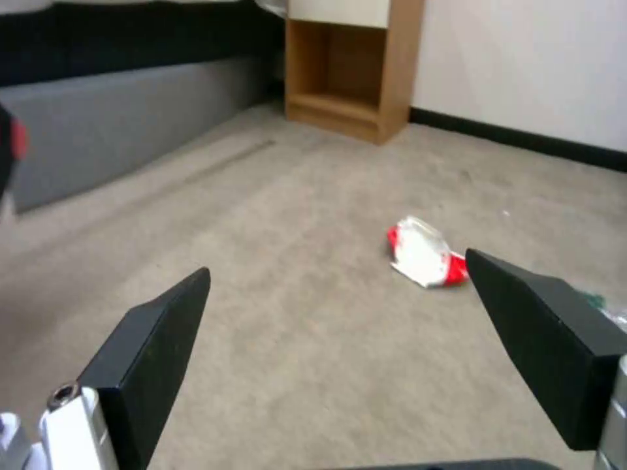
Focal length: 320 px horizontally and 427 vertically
### How far is the surface at [356, 164] away from the surface at [94, 188]?
Approx. 68.3 centimetres

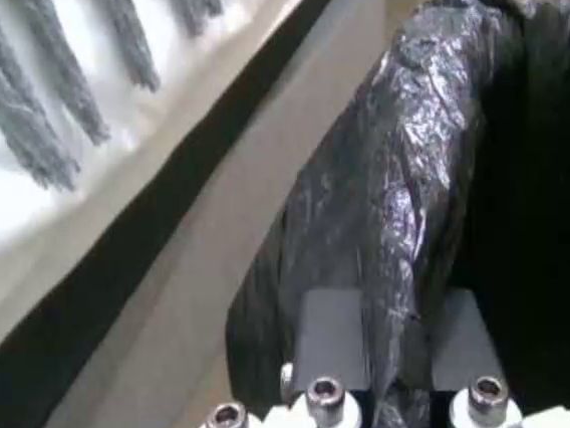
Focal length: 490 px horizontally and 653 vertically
### How far is the surface at [222, 201] away from the surface at [103, 190]?
Approx. 24.8 centimetres

